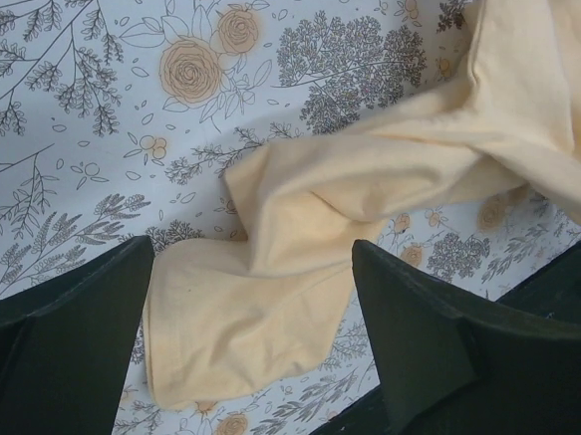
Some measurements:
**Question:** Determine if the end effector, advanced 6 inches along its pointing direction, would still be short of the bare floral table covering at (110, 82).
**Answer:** No.

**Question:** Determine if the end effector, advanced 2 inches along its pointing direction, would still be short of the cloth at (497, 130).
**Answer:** Yes.

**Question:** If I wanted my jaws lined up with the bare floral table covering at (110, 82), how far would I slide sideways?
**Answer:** Left by 83 millimeters.

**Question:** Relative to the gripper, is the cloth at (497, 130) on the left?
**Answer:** No.

